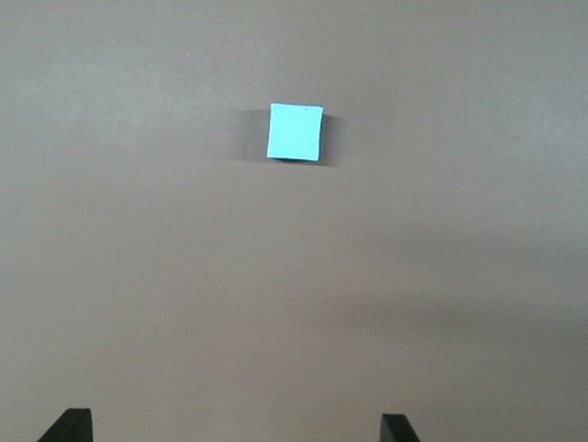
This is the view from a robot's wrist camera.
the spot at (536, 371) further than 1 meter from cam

No.

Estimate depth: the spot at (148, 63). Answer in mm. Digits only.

606

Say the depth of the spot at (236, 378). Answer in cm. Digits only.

65.3

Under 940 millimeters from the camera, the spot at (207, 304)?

Yes.

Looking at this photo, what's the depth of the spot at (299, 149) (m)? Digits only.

0.559

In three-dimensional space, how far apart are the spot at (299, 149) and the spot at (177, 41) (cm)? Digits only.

20.8

